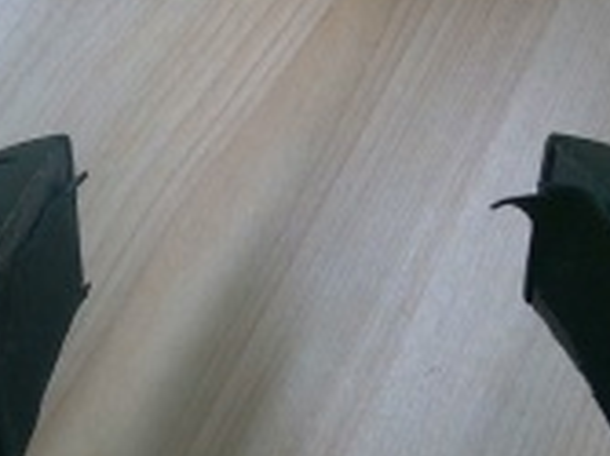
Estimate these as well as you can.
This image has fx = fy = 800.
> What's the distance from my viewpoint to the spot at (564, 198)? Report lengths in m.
I'd say 0.100 metres.
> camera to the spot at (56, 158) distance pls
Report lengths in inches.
That's 3.9 inches.
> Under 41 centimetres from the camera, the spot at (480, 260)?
yes
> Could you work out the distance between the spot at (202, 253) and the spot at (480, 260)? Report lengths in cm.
Around 6.0 centimetres, point to point.
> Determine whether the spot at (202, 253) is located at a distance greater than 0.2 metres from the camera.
no
